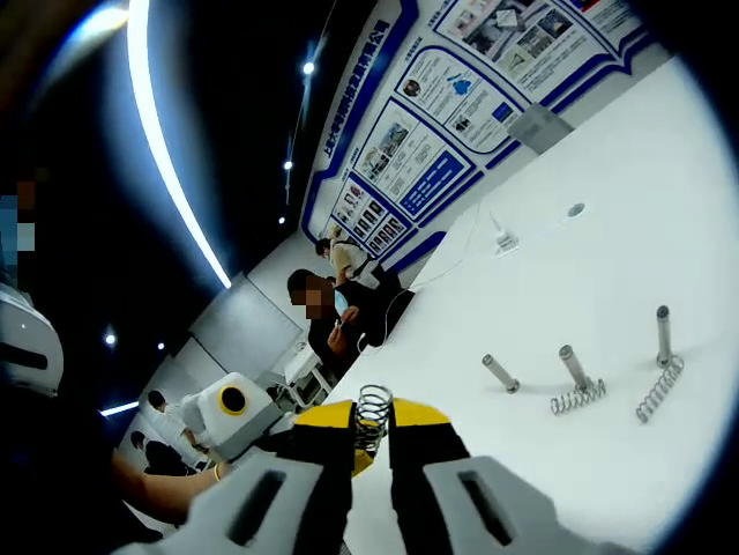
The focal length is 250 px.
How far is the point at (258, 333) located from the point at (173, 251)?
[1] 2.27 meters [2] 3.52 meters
[1]
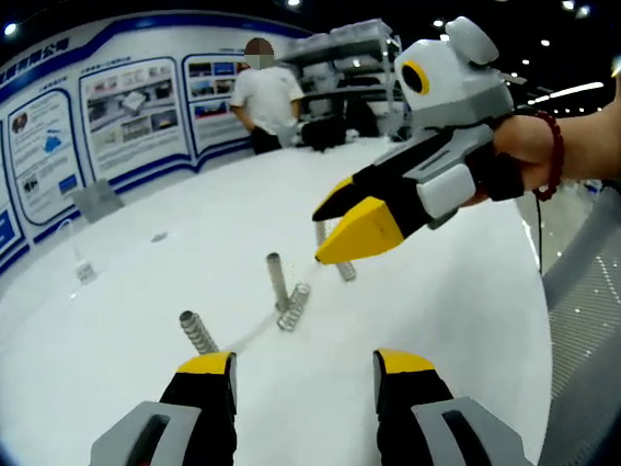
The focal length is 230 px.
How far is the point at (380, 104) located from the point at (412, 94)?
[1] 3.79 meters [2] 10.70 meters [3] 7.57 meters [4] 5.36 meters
[1]
